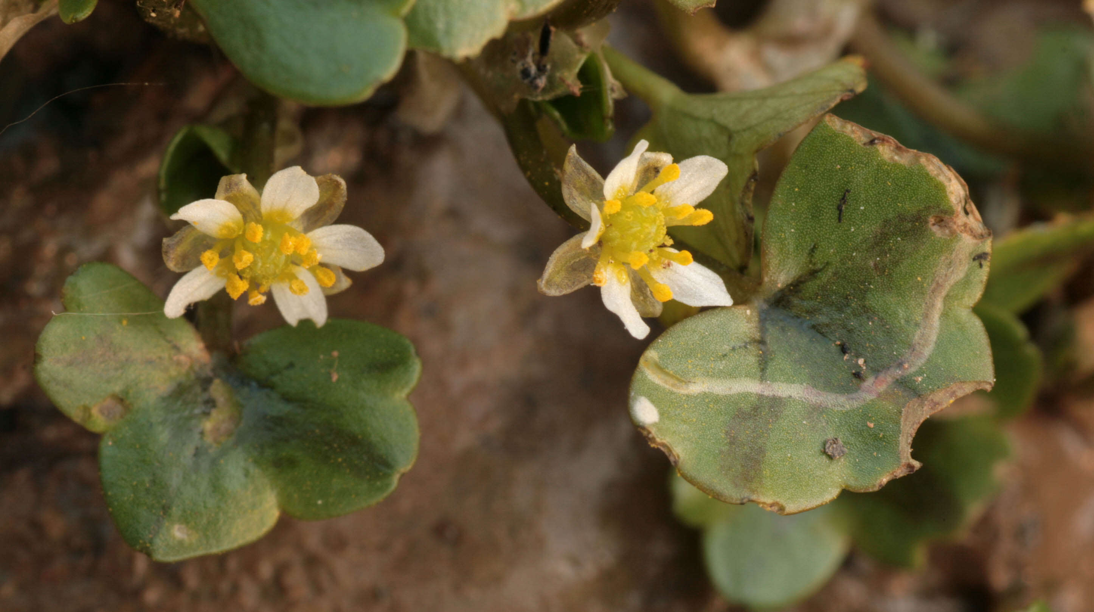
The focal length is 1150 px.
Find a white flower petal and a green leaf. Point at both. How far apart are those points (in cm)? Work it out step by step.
White flower petal: at (692, 284), depth ≈ 4.0 cm
Green leaf: at (827, 333), depth ≈ 4.1 cm
Gap across the image ≈ 0.5 cm
Depth gap = 4.1 - 4.0 = 0.1 cm
Distance = sqrt(gap across the image^2 + depth gap^2) = sqrt(0.5^2 + 0.1^2) = 0.5 cm
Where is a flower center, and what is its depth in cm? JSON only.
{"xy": [644, 233], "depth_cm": 3.9}
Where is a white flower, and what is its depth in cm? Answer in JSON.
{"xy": [268, 244], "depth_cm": 3.9}
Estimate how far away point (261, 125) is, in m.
0.046
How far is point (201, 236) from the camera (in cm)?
3.9
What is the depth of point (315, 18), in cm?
3.5
